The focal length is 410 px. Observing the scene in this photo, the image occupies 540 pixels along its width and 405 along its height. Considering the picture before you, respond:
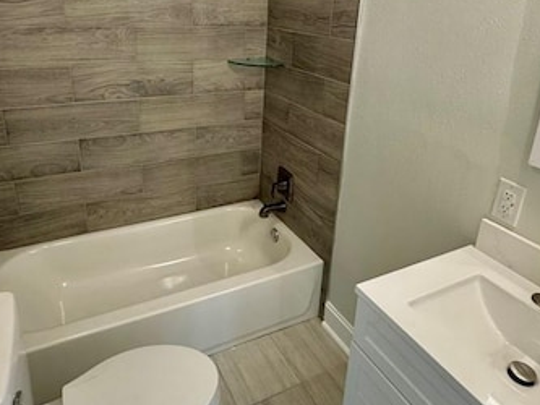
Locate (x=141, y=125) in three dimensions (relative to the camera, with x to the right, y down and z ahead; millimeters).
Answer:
(-657, -408, 2012)

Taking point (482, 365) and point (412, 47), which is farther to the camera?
point (412, 47)

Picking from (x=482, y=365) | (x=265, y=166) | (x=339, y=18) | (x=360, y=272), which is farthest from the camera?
(x=265, y=166)

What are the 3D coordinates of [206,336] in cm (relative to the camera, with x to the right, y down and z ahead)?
(-28, 55, 186)

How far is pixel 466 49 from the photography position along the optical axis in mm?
1148

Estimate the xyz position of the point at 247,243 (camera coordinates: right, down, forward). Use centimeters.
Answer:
(-14, 21, 245)

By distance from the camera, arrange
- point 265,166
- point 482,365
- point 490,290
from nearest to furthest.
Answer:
point 482,365 → point 490,290 → point 265,166

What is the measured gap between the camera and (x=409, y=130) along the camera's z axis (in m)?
1.40

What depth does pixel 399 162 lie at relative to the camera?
58.1 inches

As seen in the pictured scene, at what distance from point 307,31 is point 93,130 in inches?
44.4

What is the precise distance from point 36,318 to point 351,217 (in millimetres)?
1469

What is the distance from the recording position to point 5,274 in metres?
1.89

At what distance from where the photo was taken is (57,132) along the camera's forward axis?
185cm

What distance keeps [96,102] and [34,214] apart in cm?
63

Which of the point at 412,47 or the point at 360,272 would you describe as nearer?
the point at 412,47

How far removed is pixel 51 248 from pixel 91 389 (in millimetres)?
1015

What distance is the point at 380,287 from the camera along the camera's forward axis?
3.52 feet

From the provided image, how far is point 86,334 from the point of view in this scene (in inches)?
62.4

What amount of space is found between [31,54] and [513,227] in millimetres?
1910

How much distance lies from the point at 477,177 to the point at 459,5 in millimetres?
513

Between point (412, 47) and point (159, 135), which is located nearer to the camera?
point (412, 47)

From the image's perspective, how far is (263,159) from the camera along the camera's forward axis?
2374 mm

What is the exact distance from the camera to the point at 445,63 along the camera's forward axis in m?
1.22
